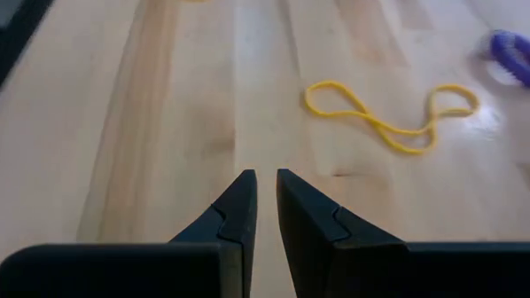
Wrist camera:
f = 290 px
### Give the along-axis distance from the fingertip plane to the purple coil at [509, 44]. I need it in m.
0.144

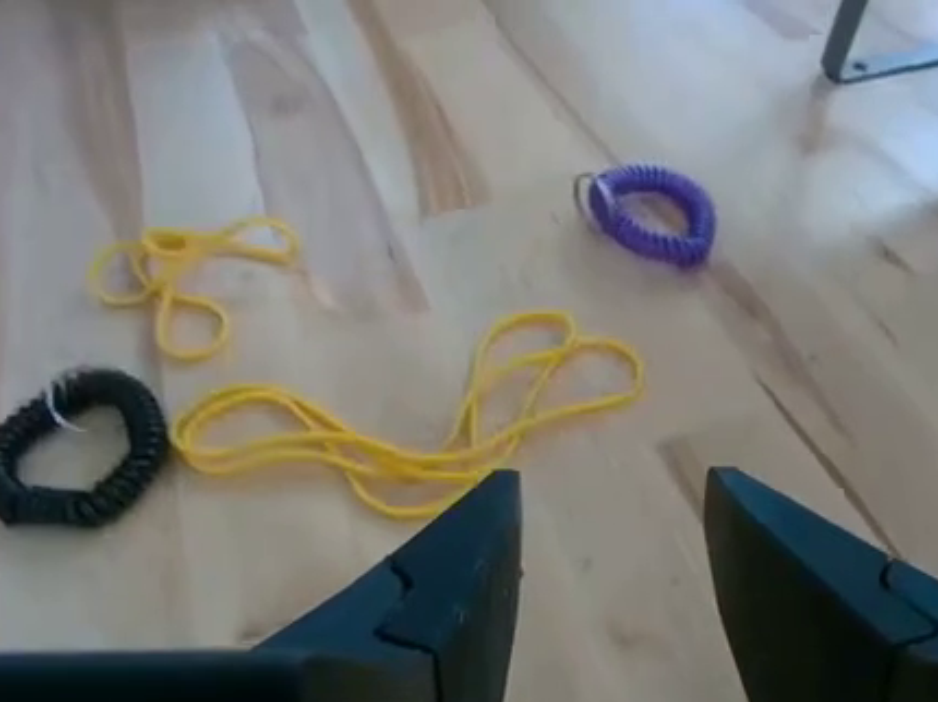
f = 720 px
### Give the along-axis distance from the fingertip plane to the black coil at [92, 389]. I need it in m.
0.098

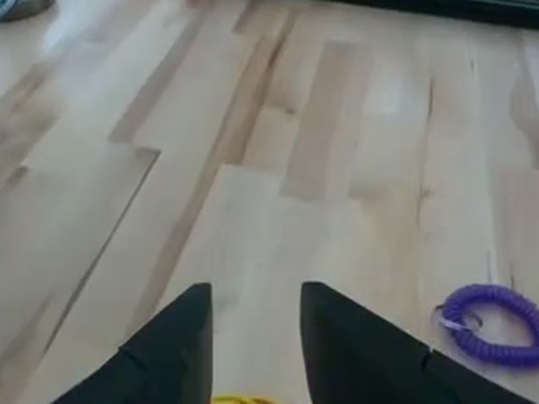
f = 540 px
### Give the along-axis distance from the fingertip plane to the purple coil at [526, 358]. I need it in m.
0.123

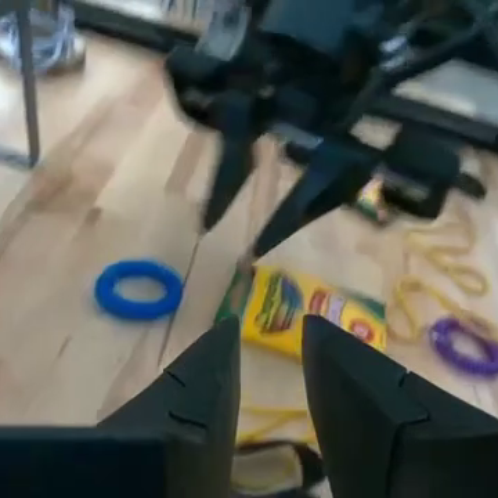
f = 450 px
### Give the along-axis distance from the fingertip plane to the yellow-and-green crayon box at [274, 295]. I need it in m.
0.185

